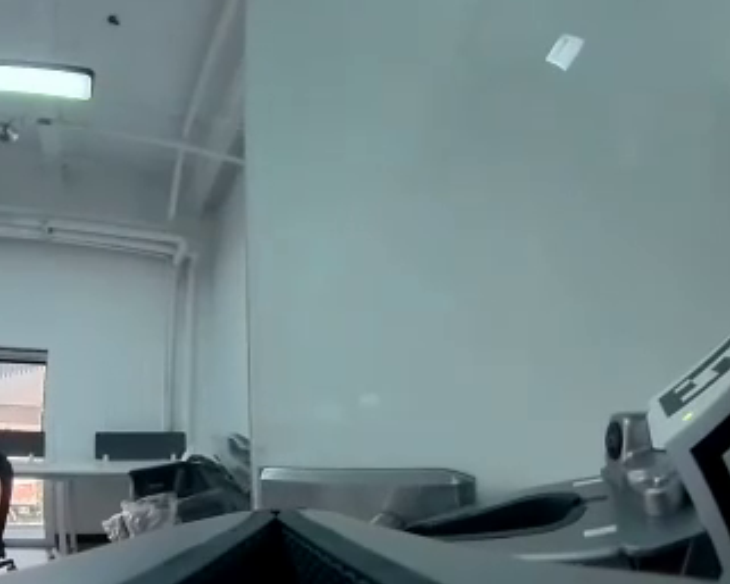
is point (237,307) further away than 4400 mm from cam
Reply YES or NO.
NO
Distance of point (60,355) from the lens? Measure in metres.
2.26 m
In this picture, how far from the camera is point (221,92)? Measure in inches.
95 in
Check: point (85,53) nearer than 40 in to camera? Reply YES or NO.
NO
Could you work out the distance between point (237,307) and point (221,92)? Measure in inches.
69 in
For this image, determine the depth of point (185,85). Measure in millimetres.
2354 mm
